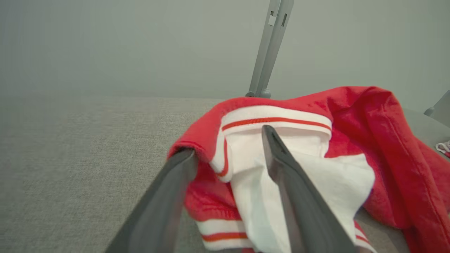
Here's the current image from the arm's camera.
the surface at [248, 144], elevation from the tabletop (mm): 65
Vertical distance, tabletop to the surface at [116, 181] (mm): 0
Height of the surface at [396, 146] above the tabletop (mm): 66
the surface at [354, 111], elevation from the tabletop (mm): 74
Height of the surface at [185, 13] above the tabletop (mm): 109
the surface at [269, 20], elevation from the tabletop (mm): 120
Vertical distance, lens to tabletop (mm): 151
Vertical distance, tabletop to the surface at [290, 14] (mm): 142
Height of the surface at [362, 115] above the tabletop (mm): 74
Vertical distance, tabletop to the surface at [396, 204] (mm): 25
